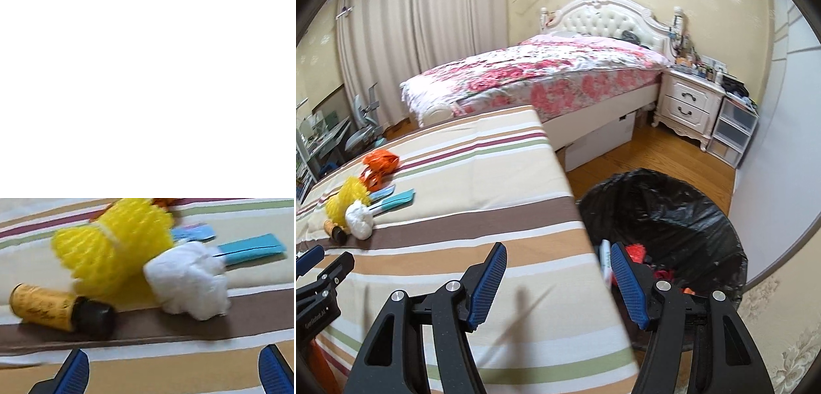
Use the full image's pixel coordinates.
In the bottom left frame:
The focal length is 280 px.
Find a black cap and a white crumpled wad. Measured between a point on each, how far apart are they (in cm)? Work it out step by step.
Black cap: pixel (96, 319), depth ~ 15.1 cm
White crumpled wad: pixel (192, 280), depth ~ 14.2 cm
Gap across the image ~ 5.7 cm
Depth gap = 15.1 - 14.2 = 0.9 cm
Total distance = sqrt(gap across the image**2 + depth gap**2) = sqrt(5.7**2 + 0.9**2) = 5.8 cm
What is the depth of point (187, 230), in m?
0.22
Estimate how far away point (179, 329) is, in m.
0.16
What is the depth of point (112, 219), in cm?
15.8
